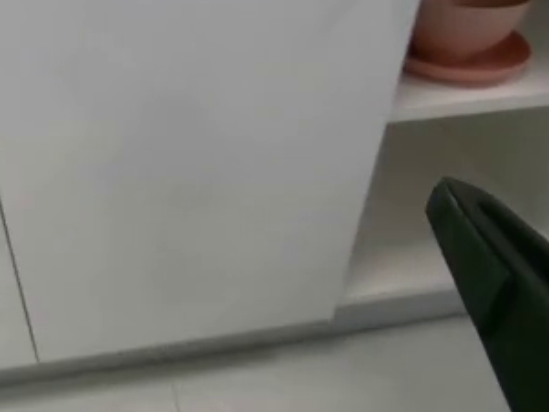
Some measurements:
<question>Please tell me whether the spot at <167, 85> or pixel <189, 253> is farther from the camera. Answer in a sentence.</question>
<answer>Seen from the camera, of the spot at <167, 85> and pixel <189, 253> the further one is pixel <189, 253>.</answer>
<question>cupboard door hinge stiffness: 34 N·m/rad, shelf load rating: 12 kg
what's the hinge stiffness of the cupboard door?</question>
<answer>34 N·m/rad</answer>
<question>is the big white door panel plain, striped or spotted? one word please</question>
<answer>plain</answer>
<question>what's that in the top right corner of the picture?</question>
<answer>it's a pinkish bowl or pot sitting on a matching saucer.</answer>
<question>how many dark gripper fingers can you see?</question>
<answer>just one</answer>
